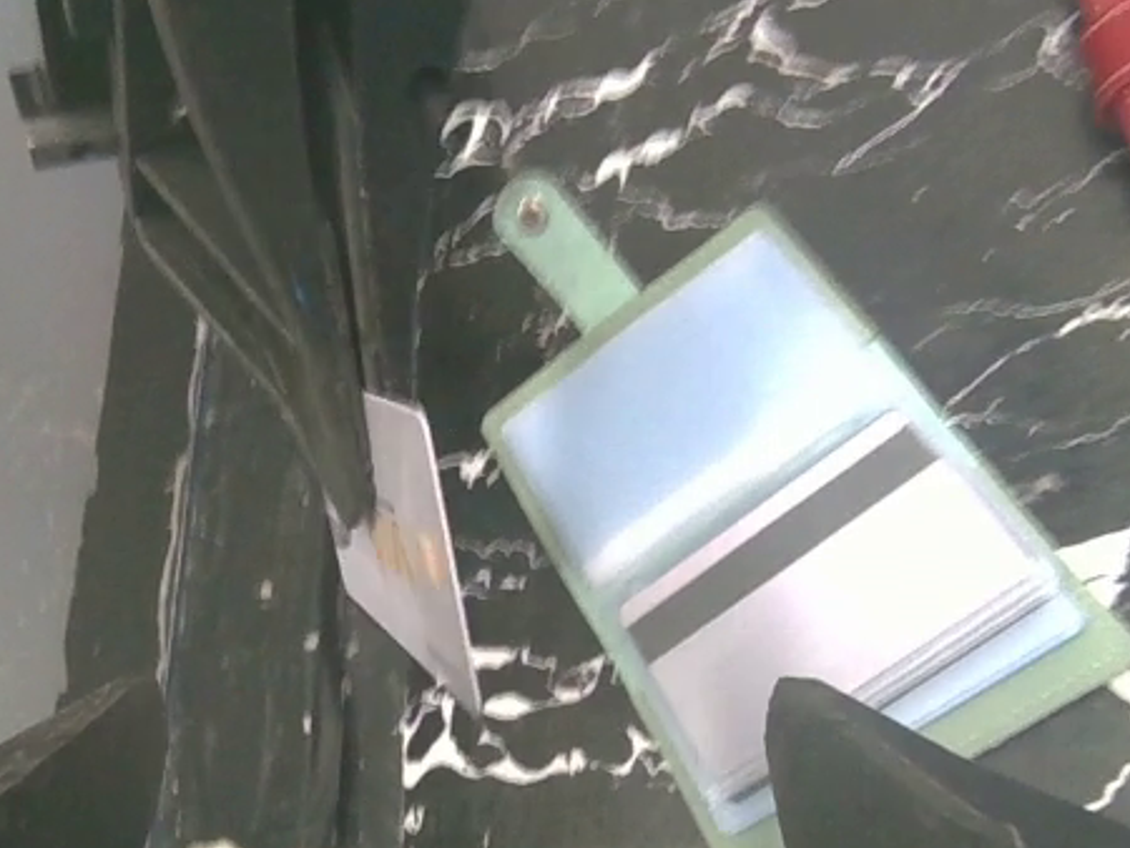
Which side of the white card at (415, 575) is the midpoint between the striped card at (832, 588) and the white card at (415, 575), right or left?
(A) right (B) left
A
To guide a person at the camera from the white card at (415, 575) to the striped card at (832, 588), do I say go left or right?
(A) right (B) left
A
